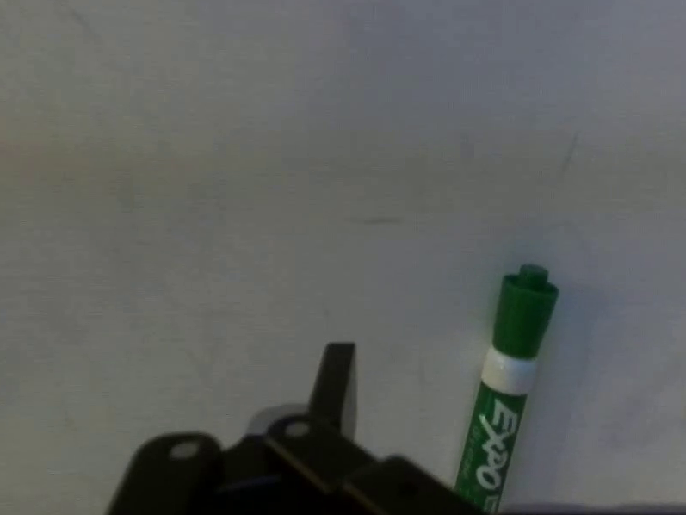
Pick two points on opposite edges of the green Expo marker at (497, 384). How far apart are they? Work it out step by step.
Real size ≈ 1.5 cm
Edge pixels: (481, 380), (527, 393)
Size in the image = √((527 − 481)² + (393 − 380)²) = 48 px
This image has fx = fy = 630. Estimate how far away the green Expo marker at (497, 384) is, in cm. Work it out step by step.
Distance from the camera = focal length × real size / size in the image = 630 × 1.5 / 48 = 19.7 cm
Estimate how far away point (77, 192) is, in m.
0.19
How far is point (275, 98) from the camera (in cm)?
18.4
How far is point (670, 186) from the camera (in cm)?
20.7
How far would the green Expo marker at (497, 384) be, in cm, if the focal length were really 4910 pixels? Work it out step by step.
Distance from the camera = focal length × real size / size in the image = 4910 × 1.5 / 48 = 153.4 cm
